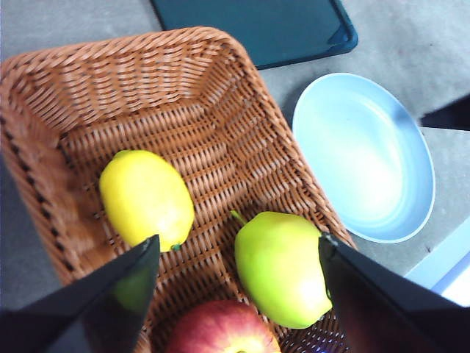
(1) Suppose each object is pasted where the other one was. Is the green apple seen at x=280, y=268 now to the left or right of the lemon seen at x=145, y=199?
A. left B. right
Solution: A
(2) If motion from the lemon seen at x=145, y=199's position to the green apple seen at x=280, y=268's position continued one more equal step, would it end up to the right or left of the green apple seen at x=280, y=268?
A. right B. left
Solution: A
